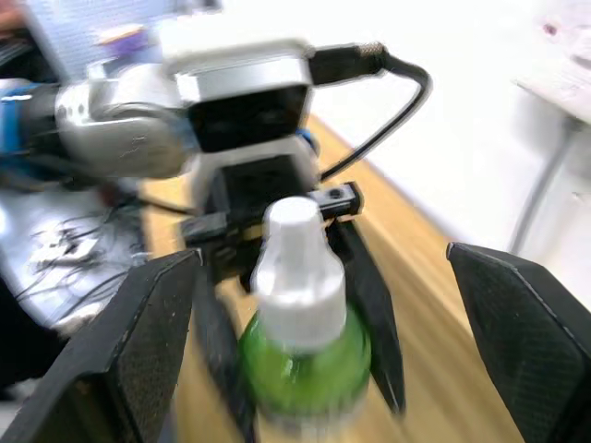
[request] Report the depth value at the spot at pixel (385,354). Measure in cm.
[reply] 12.3cm.
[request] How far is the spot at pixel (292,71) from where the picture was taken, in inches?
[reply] 4.5in.
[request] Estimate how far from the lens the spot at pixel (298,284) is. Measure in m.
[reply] 0.098m.
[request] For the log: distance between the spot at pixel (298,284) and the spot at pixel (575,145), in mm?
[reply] 225mm.
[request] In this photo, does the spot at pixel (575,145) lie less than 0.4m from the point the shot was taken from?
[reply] Yep.
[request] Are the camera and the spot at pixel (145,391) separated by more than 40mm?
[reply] Yep.
